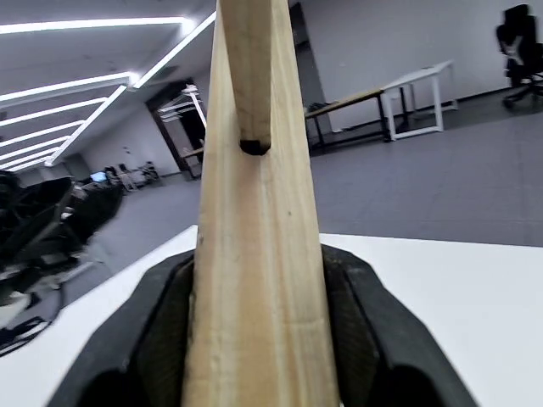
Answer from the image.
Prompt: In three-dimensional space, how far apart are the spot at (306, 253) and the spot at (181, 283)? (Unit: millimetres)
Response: About 38 mm, straight-line.

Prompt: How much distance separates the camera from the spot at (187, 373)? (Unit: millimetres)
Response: 70 mm.

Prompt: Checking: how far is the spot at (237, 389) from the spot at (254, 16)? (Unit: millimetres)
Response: approx 91 mm

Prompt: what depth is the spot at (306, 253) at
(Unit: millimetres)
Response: Depth: 79 mm.

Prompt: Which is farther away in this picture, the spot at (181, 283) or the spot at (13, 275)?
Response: The spot at (13, 275) is farther.

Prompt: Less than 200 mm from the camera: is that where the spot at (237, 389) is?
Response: yep

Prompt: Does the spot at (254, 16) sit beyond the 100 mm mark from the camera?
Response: nope

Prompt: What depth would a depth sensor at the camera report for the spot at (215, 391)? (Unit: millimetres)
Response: About 67 mm from the camera.

